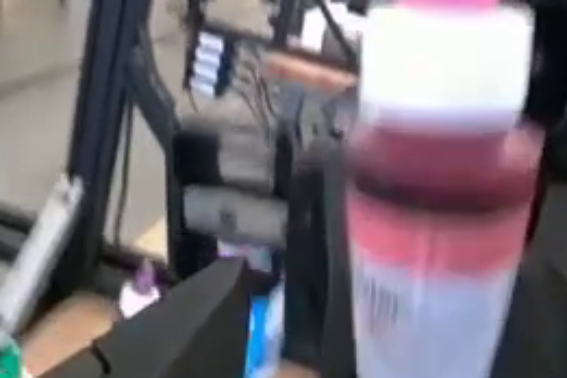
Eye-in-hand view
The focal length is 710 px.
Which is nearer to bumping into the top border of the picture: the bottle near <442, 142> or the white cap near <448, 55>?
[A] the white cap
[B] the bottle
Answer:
[A] the white cap
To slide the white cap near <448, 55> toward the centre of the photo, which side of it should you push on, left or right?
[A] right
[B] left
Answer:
[A] right
